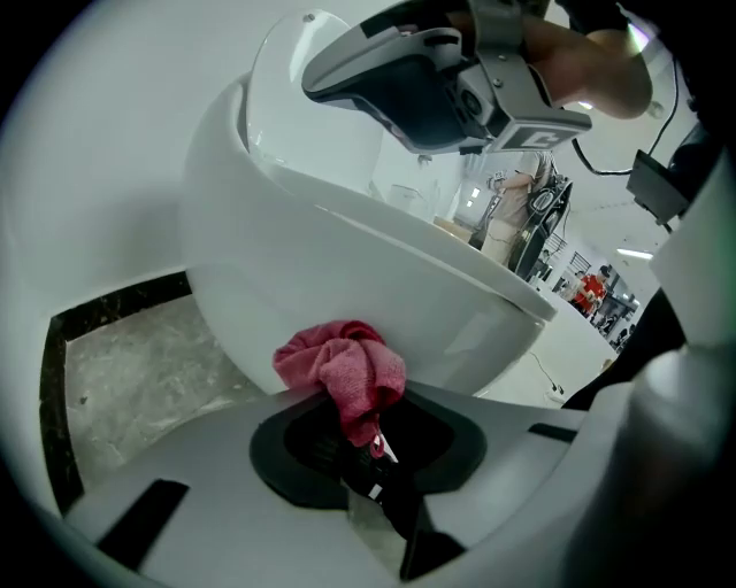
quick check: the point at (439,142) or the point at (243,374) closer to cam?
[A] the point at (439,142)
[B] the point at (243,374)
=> A
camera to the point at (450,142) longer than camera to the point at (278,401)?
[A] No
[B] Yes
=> B
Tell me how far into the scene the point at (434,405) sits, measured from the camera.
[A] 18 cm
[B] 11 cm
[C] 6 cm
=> C
